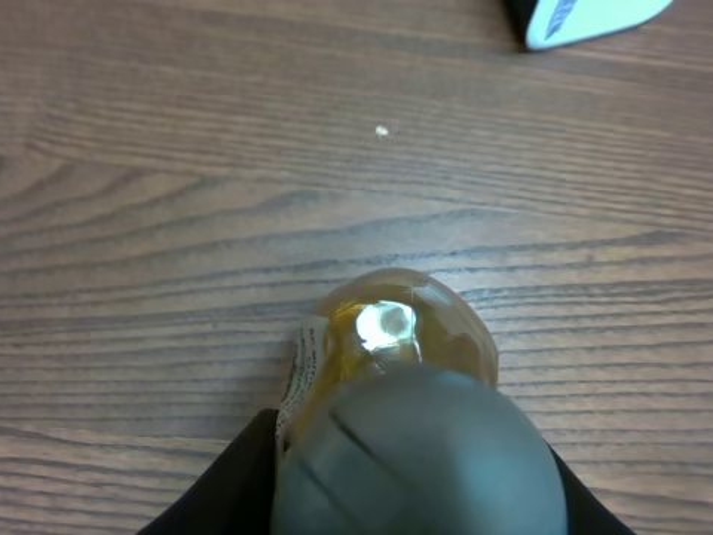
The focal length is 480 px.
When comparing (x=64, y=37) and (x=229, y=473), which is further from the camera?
(x=64, y=37)

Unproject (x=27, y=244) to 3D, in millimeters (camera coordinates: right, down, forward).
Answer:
(-150, -10, 226)

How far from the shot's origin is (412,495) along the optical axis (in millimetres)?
63

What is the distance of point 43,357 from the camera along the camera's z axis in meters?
0.217

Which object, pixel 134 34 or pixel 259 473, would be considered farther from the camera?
pixel 134 34

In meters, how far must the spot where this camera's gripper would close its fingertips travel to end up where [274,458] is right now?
0.027

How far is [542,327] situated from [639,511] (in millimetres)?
94

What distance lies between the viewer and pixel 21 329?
0.219 meters

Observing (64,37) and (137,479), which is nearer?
(137,479)

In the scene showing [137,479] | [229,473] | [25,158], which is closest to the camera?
[229,473]

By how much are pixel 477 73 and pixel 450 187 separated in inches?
2.60

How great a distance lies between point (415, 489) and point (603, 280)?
0.208 m

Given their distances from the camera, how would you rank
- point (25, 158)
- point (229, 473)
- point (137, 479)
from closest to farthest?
point (229, 473), point (137, 479), point (25, 158)

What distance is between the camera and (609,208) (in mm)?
241

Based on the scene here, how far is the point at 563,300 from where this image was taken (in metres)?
0.231

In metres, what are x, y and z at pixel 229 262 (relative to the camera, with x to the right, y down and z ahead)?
(-0.059, -0.002, 0.228)

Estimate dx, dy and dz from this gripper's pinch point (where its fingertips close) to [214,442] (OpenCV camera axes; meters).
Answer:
(-0.065, 0.042, 0.118)

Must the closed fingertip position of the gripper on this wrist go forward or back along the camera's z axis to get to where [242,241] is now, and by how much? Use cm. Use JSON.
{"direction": "forward", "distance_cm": 13.5}

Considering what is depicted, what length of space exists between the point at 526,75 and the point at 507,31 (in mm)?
27

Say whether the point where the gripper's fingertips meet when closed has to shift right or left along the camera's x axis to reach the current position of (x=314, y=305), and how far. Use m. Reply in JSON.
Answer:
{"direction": "left", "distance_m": 0.022}

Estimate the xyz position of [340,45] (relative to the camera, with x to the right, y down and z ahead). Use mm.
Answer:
(-8, -116, 251)

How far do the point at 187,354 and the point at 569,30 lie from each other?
24.7 centimetres

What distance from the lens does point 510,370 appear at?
22.4 cm

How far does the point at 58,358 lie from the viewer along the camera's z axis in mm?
217

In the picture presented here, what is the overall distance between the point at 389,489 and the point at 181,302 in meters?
0.181

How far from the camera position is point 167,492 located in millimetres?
209

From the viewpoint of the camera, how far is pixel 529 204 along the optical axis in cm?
24.0
